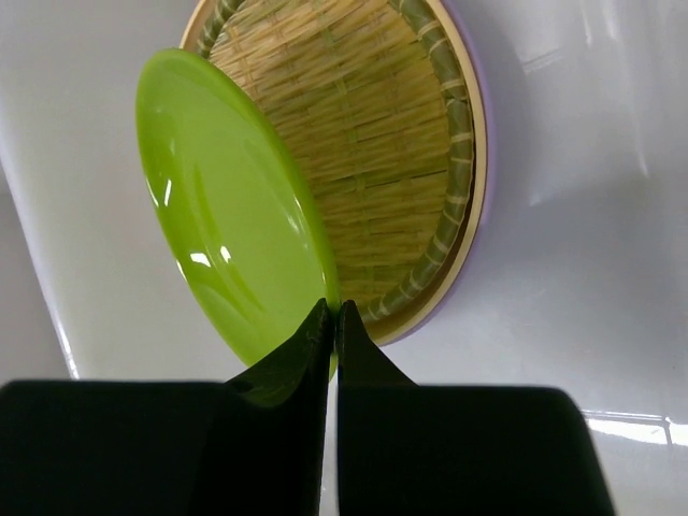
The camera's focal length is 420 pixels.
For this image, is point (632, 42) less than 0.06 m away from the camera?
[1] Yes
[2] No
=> 2
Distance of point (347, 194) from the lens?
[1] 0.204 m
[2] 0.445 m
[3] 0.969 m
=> 1
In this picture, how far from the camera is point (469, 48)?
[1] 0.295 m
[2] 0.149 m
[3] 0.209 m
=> 2
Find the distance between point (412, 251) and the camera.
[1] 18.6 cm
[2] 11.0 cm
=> 1
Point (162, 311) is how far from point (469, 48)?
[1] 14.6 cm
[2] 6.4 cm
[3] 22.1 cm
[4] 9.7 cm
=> 3
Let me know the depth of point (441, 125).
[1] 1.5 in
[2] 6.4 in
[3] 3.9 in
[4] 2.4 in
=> 2
